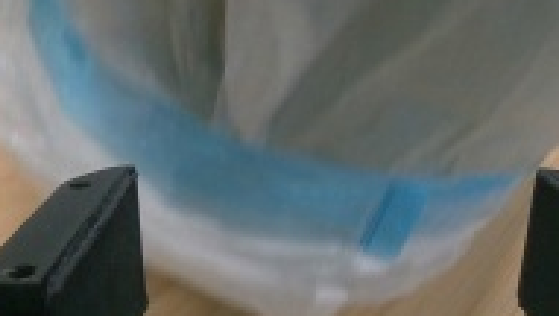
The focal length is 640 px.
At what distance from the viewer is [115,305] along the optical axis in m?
0.095

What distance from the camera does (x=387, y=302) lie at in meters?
0.286

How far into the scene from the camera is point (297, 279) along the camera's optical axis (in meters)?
0.196

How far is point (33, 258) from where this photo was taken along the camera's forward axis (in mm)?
79

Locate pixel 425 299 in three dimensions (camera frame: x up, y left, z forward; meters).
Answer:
(-0.067, -0.069, 0.291)

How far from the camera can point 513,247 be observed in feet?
1.051

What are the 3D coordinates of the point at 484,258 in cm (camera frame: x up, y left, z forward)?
(-5.1, -10.3, 31.2)

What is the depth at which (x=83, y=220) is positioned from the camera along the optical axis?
0.089 meters

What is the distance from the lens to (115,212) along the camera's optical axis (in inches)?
3.81

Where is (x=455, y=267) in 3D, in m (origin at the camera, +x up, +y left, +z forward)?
(-0.054, -0.086, 0.306)

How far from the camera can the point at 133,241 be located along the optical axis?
10.5 centimetres

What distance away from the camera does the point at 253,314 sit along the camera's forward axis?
27.2 cm
